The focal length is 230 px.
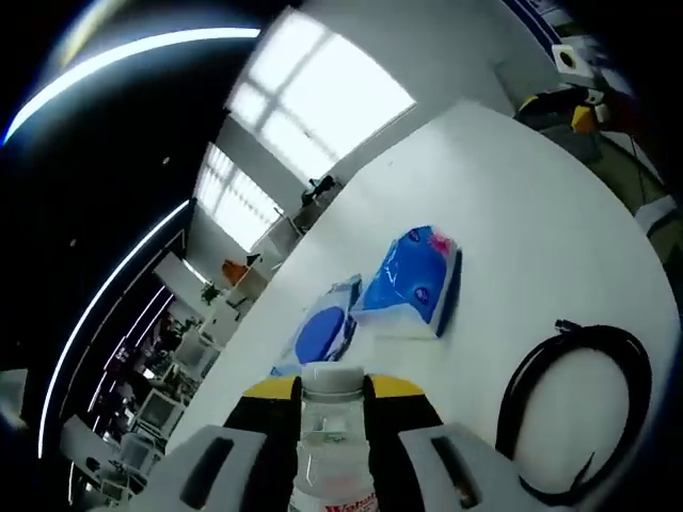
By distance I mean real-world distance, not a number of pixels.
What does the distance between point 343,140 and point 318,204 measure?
36.16 inches

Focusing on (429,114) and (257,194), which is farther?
(257,194)

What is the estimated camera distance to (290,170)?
3182mm

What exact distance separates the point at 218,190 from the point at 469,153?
4.87 metres

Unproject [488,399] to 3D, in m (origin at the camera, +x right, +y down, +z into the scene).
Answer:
(0.118, 0.101, 0.126)

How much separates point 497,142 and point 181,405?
302.6 centimetres

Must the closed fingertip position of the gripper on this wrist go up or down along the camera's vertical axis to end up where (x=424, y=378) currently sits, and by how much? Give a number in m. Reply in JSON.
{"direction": "down", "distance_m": 0.053}

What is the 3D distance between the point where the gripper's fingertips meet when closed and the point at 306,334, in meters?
0.26

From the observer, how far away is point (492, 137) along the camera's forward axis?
420 mm

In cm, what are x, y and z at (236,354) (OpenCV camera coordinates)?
(-34.5, 28.5, 67.5)

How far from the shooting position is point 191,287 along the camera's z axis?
468.0 cm

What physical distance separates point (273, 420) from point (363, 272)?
38.6 cm

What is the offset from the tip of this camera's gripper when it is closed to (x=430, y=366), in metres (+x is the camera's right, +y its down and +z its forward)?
(0.093, 0.043, 0.069)

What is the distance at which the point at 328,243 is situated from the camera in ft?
2.64

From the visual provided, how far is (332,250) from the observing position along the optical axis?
2.300ft

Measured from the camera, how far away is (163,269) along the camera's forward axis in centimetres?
436.5

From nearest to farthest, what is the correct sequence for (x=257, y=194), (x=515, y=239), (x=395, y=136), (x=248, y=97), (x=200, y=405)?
(x=515, y=239)
(x=200, y=405)
(x=395, y=136)
(x=248, y=97)
(x=257, y=194)

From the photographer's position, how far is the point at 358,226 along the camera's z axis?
683 mm

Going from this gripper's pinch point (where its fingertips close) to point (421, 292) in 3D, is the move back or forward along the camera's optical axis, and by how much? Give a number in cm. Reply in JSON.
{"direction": "forward", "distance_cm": 8.3}

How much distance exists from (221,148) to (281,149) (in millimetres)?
1383

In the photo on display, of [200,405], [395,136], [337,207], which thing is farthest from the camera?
[395,136]

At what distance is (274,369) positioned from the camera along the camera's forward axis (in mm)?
347

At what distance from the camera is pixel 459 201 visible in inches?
14.07

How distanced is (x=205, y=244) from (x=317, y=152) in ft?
14.16

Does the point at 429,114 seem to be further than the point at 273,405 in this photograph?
Yes

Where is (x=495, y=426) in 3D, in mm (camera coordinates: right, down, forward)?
(116, 114, 105)

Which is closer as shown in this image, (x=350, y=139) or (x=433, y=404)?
(x=433, y=404)
